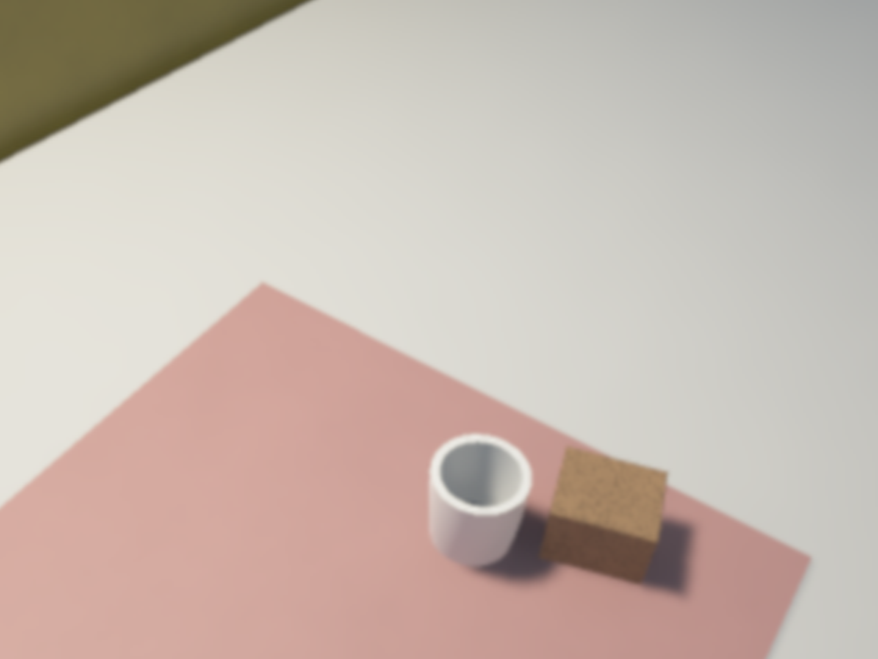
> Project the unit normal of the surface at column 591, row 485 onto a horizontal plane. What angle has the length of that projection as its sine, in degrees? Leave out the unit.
0
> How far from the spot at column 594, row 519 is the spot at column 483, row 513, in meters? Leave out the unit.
0.064
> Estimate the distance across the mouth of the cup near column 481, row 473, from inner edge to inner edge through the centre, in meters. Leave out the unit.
0.047
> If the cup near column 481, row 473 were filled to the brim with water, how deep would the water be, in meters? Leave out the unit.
0.053
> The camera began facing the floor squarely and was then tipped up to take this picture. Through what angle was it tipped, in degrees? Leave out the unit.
46
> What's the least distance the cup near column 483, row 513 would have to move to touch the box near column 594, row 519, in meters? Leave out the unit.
0.014
